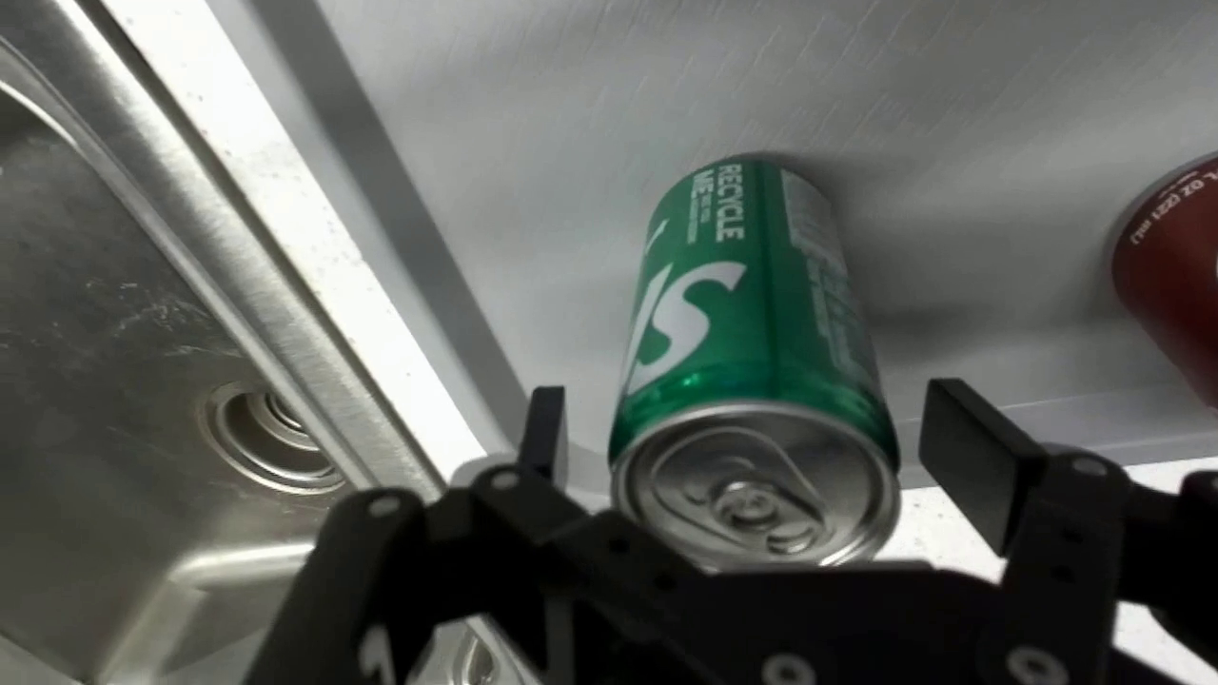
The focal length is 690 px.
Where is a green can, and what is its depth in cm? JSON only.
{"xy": [755, 436], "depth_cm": 12.7}
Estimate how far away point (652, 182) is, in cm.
20.5
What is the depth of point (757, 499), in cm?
13.2
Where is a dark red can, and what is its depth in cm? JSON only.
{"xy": [1165, 258], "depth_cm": 17.5}
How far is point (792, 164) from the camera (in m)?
0.196
